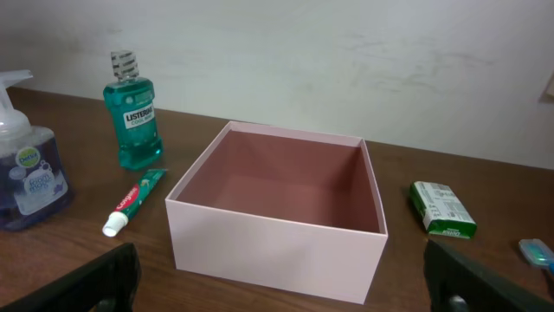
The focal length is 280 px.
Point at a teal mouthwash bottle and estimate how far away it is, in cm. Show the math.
Location: (127, 94)
Edges: (121, 51), (141, 167)
Apparent size = sqrt((141 - 121)^2 + (167 - 51)^2) = 118 px
Real size ≈ 17.8 cm
Distance = focal length * real size / apparent size = 280 * 17.8 / 118 = 42.2 cm
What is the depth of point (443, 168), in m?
0.525
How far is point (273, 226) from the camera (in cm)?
24.6
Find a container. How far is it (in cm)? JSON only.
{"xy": [270, 207], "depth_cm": 38.8}
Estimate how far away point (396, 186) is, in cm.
45.9
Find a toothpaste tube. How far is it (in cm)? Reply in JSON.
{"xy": [125, 211], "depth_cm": 33.9}
